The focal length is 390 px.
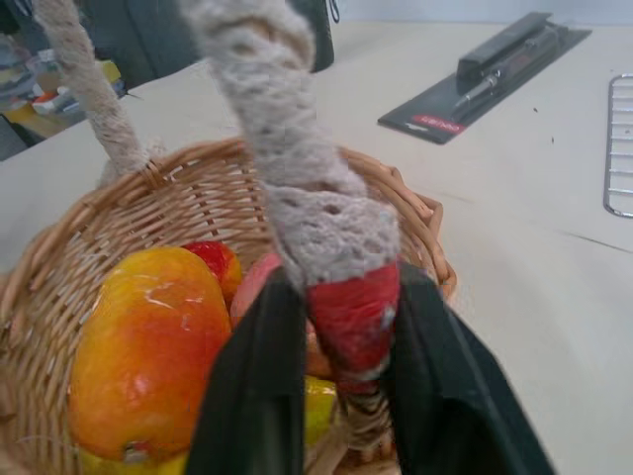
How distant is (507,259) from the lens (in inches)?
9.77

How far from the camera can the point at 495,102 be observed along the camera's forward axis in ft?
1.308

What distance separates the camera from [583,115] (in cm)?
35.2

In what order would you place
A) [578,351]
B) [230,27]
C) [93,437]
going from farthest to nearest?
1. [578,351]
2. [93,437]
3. [230,27]

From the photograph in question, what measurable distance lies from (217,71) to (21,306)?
0.591ft

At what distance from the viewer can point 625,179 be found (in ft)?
0.924

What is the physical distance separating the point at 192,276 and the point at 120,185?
94 millimetres

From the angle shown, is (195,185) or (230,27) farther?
(195,185)

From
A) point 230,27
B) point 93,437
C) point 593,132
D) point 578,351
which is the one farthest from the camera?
point 593,132

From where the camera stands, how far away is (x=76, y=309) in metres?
0.206

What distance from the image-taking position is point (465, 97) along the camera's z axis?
413 millimetres

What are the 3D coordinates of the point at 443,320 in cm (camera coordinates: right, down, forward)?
(2.3, 1.4, 6.7)

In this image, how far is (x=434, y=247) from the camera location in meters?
0.174

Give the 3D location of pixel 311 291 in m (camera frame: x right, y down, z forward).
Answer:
(0.000, 0.009, 0.067)

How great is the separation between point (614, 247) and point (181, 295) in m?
0.255

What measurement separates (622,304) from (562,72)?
311mm

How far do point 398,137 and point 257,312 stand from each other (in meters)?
0.357

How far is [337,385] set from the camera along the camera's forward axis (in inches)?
3.14

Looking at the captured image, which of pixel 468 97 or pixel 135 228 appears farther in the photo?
pixel 468 97

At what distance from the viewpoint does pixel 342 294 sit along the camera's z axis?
0.216ft

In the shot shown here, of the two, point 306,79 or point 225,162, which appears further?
point 225,162

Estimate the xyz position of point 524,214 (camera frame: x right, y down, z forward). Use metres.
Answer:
(0.151, -0.016, 0.274)

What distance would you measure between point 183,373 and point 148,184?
138mm
